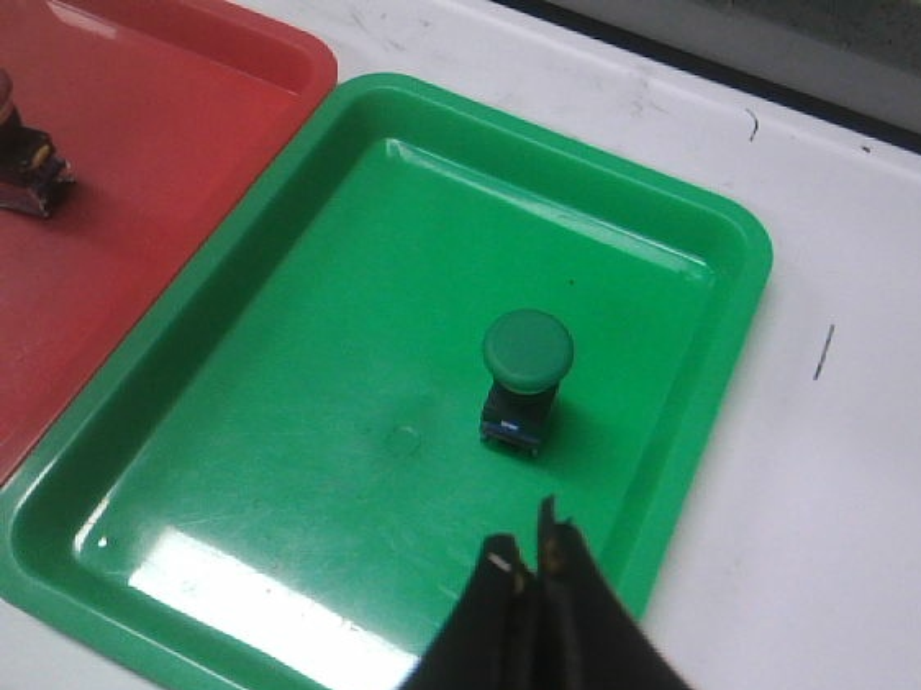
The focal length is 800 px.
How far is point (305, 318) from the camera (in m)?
0.413
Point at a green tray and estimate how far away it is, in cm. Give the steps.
Position in the image: (248, 476)
Opposite edges: (164, 296), (662, 557)
Apparent size = sqrt((662 - 164)**2 + (557 - 296)**2) = 562 px
Actual size ~ 25.7 cm
Distance from the camera = focal length * actual size / apparent size = 800 * 25.7 / 562 = 36.6 cm
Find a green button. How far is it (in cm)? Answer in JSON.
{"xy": [525, 371], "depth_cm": 32.5}
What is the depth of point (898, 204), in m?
0.488
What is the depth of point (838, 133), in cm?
51.2
